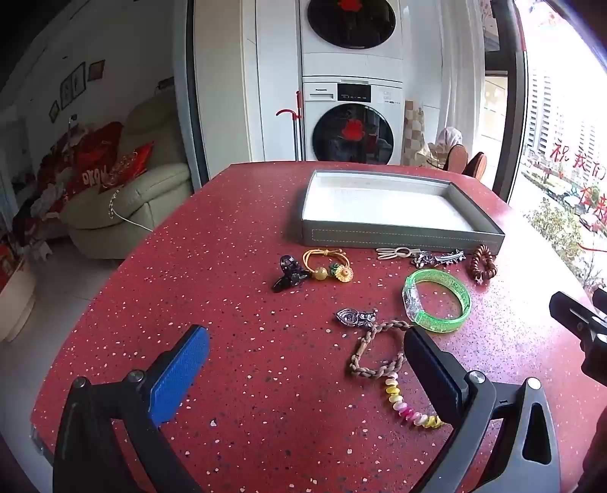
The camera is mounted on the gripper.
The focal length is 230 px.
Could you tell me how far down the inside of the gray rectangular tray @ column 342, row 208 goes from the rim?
around 31 mm
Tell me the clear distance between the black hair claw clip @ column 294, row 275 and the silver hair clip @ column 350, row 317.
around 53 mm
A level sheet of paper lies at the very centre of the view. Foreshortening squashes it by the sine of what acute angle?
around 35°
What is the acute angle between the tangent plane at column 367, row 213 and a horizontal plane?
around 2°
